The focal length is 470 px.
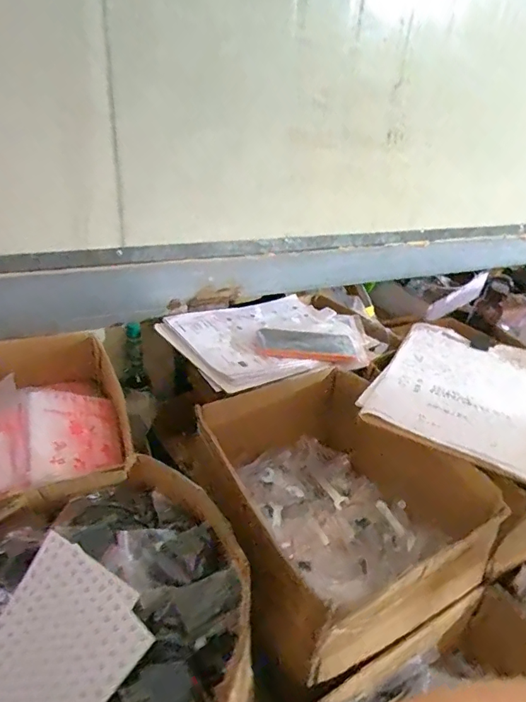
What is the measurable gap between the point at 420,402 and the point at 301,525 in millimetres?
235

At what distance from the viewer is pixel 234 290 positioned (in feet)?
2.86

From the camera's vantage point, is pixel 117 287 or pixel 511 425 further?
pixel 117 287

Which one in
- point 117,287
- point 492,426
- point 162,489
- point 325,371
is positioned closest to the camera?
point 162,489

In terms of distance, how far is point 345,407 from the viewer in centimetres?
74.5

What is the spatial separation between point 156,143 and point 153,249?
0.518ft

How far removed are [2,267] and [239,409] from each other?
0.40m

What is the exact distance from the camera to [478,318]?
114.6cm

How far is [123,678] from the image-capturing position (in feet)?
1.17

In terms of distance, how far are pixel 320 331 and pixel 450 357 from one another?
0.698 feet

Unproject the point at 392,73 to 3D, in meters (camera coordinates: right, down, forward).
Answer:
(0.221, -0.472, 0.801)

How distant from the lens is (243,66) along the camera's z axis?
2.270 feet

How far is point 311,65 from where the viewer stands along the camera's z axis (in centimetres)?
74.8

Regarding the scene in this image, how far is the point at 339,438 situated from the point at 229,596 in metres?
0.39

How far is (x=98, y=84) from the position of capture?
60.4 cm

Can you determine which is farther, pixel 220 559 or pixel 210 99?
pixel 210 99

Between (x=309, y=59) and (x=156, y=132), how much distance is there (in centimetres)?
27.3

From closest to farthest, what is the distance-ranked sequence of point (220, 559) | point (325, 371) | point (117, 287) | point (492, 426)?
point (220, 559), point (492, 426), point (325, 371), point (117, 287)

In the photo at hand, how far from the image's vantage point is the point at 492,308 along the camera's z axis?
43.40 inches

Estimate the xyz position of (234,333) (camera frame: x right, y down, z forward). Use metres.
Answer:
(-0.048, -0.029, 0.784)

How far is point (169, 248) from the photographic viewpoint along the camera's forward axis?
77.8cm

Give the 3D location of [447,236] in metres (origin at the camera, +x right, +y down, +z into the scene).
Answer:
(0.411, -0.253, 1.037)

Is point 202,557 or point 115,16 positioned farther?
point 115,16
